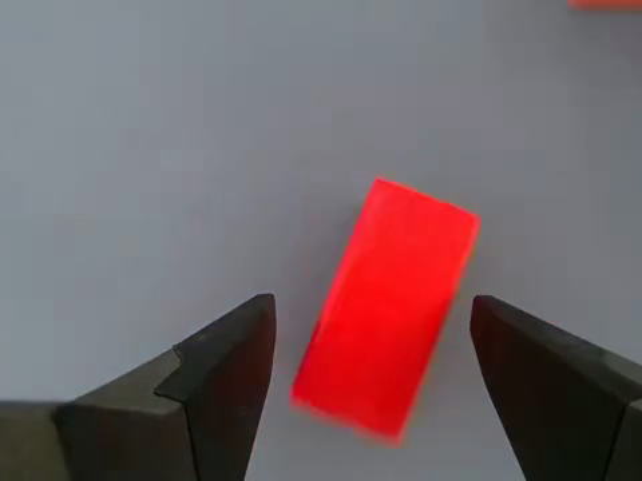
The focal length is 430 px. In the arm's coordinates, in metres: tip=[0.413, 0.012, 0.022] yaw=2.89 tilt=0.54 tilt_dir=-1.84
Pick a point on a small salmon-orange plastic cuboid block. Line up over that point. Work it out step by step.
Small salmon-orange plastic cuboid block: pixel (407, 253)
Where the gripper would land: (375, 320)
Gap right in the image ≈ 0.008 m
Gap up in the image ≈ 0.017 m
Image right, in the arm's axes = (cos(yaw), sin(yaw)) = (cos(2.89), sin(2.89)) = (-0.969, 0.249)
Image up, in the arm's axes = (-sin(yaw), cos(yaw)) = (-0.249, -0.969)
Move = gap right × image right + gap up × image up = 0.008 × (-0.969, 0.249) + 0.017 × (-0.249, -0.969) = (-0.012, -0.014) m
New position = tip + move = (0.413, 0.012) + (-0.012, -0.014) = (0.401, -0.002) m
Length of the move = √((-0.012)² + (-0.014)²) = 0.018 m
Lined up to begin with (within 0.02 m)? 0.018 < 0.02, so yes
